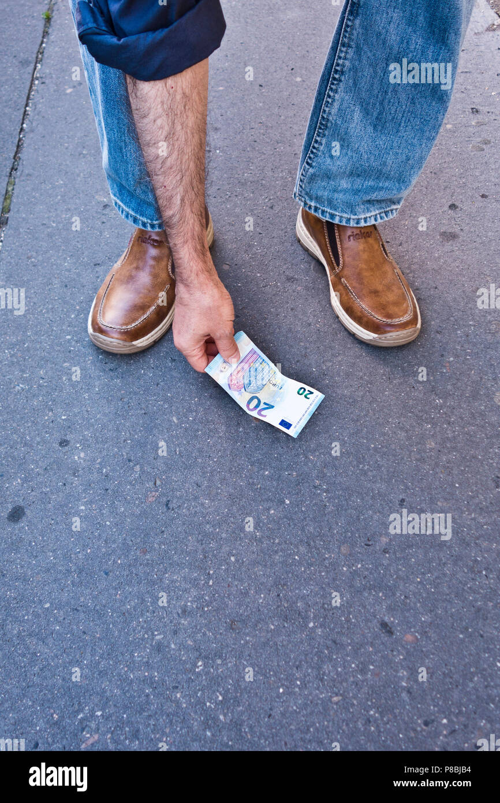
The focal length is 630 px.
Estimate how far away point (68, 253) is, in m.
0.84
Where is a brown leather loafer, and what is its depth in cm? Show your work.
Position in the image: (137, 294)
Edge pixels: (108, 349), (206, 209)
Span in pixels = √((206 − 108)² + (349 − 209)²) = 171 px
Real span ≈ 20.1 cm
Depth = focal length × real span / span in pixels = 630 × 20.1 / 171 = 74.1 cm
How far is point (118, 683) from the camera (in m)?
0.58
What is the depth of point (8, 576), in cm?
63.6
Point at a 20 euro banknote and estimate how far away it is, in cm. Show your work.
Position in the image: (265, 388)
Edge pixels: (217, 354), (308, 420)
Span in pixels = √((308 − 217)² + (420 − 354)²) = 112 px
Real span ≈ 12.5 cm
Depth = focal length × real span / span in pixels = 630 × 12.5 / 112 = 70.3 cm
